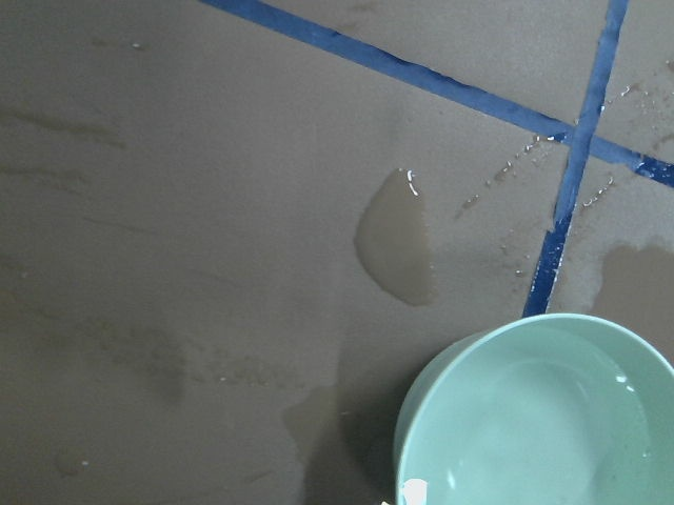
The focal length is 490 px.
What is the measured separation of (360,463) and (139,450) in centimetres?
8.9

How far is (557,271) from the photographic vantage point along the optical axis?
0.23m

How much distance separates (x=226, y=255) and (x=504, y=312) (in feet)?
0.41

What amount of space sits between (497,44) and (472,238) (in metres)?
0.09

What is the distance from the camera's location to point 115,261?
0.19m

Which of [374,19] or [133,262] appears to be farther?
[374,19]

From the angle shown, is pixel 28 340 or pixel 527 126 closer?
pixel 28 340

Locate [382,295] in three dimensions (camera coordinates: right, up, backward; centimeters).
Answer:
(1.9, -1.7, -21.1)

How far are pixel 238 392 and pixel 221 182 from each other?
0.09m

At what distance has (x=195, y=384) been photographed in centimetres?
19.7

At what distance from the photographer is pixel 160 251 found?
196 millimetres

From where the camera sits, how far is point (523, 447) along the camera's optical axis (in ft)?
0.69

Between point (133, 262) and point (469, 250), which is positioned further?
point (469, 250)

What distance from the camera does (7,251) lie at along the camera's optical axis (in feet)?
0.61

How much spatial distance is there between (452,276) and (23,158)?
181 millimetres

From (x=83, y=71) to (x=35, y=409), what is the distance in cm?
13.4

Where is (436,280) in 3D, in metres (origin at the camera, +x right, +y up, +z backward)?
(0.043, -0.011, -0.215)

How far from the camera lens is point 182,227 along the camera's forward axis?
19.8cm

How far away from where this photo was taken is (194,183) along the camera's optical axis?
0.655 feet

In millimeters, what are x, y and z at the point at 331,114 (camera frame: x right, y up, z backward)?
(-3, 61, -210)

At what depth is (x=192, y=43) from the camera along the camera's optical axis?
0.20 metres
